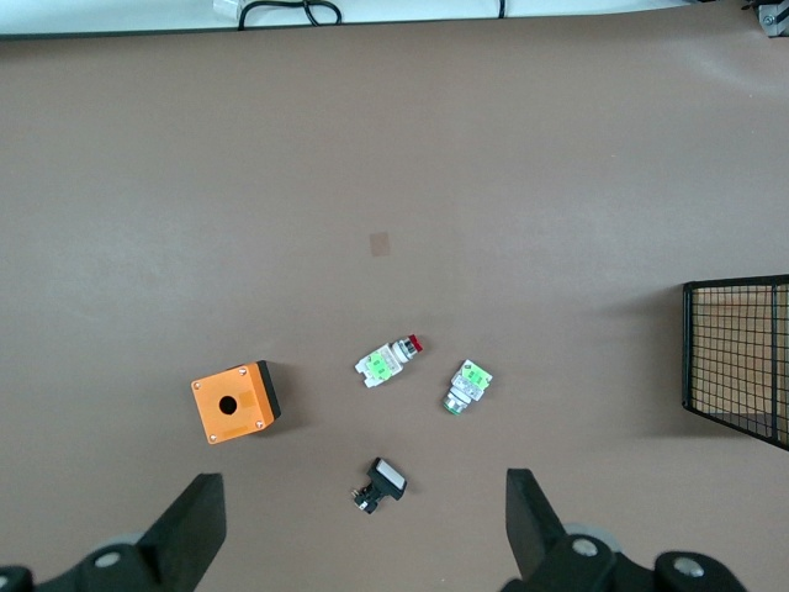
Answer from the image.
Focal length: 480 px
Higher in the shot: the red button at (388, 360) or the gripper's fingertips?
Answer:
the red button at (388, 360)
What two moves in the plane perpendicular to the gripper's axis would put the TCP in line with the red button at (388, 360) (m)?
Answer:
0.002 m left and 0.047 m down
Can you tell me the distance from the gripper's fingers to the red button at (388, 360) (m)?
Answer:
0.419 m
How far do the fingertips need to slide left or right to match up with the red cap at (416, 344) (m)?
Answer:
0.031 m right
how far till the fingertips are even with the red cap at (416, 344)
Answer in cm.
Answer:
42.0 cm
